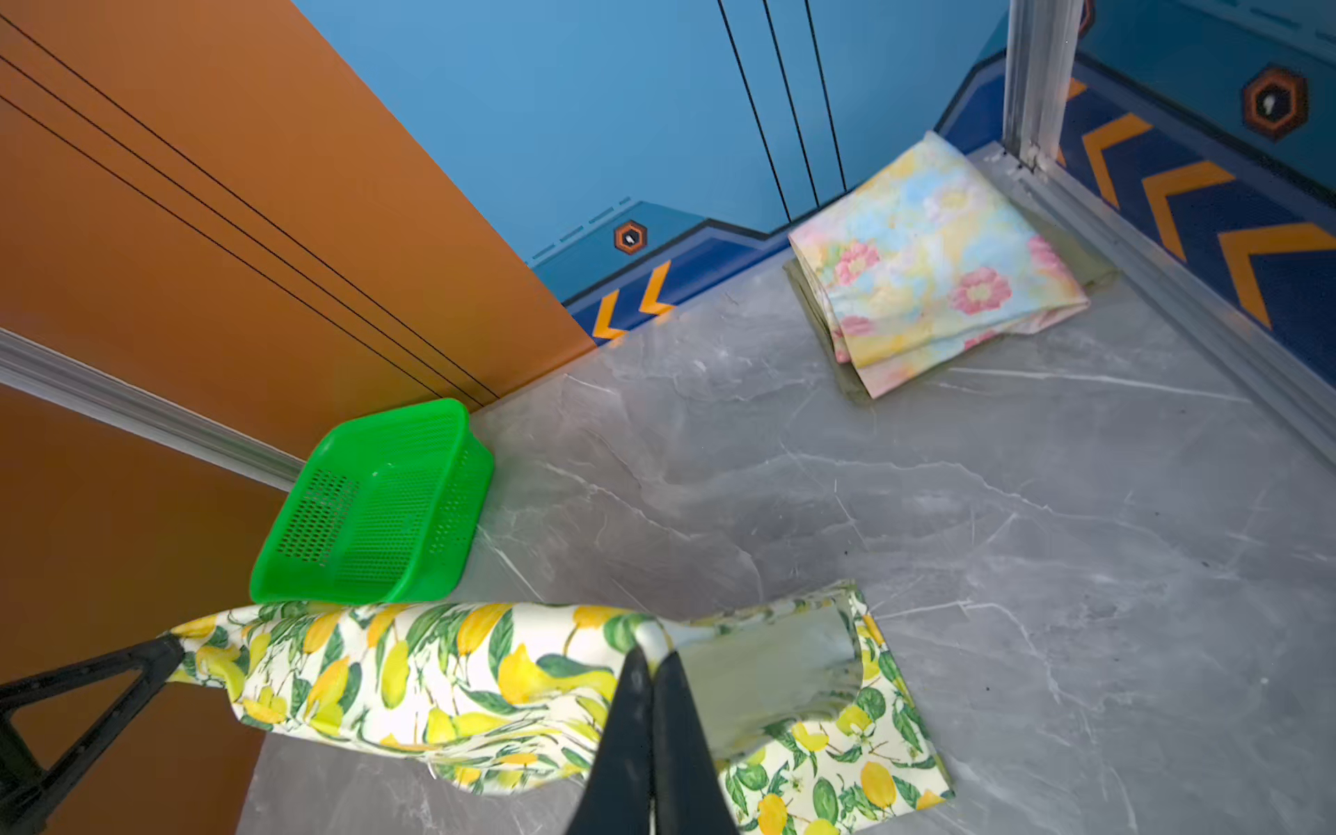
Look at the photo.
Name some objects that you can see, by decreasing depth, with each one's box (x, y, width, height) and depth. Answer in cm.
green plastic basket: [250, 399, 244, 206]; 75.9 cm
pastel floral cloth: [790, 132, 298, 265]; 43.9 cm
olive green cloth: [784, 202, 336, 202]; 40.2 cm

